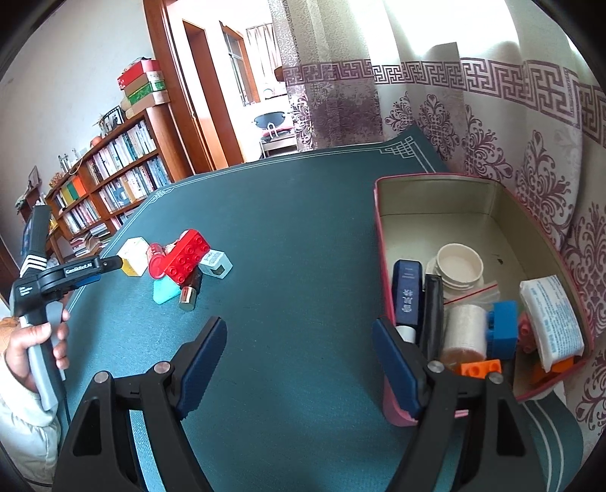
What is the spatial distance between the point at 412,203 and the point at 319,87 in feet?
1.191

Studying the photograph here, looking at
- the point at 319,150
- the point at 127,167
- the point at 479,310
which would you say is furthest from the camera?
the point at 127,167

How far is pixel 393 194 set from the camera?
259mm

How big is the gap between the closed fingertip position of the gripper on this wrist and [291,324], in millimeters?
85

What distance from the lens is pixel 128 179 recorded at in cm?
118.3

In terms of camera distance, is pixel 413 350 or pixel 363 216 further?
pixel 363 216

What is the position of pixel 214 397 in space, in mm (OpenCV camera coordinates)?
(-74, 121, 169)

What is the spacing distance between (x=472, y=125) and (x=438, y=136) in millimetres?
166

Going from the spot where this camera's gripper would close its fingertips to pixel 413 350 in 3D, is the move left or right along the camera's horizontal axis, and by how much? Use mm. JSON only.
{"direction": "right", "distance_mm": 45}

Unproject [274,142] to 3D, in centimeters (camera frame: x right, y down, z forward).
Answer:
(-34.1, -166.5, 301.2)

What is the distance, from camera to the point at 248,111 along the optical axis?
8.818 feet

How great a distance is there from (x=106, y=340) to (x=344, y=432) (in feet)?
1.078

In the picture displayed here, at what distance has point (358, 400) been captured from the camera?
147 millimetres

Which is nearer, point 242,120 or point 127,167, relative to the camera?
point 127,167

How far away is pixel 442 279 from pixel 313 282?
5.08 inches

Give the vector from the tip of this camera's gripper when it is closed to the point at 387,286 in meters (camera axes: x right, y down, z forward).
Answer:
(0.058, -0.019, 0.017)

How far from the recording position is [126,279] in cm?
32.8

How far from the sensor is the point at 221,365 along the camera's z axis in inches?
7.57

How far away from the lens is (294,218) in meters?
0.330

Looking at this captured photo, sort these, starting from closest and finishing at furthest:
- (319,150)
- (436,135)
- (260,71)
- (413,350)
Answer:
(413,350), (436,135), (319,150), (260,71)

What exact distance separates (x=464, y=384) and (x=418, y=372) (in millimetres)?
21

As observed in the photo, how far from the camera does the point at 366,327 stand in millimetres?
191

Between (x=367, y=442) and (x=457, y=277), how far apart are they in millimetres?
156

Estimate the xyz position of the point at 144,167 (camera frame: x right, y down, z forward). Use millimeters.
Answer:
(-973, -580, 1149)

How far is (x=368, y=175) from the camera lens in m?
0.379

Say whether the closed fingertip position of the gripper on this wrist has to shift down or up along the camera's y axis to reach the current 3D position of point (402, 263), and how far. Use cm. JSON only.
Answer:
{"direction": "up", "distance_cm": 3.3}

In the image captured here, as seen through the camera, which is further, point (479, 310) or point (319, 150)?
point (319, 150)
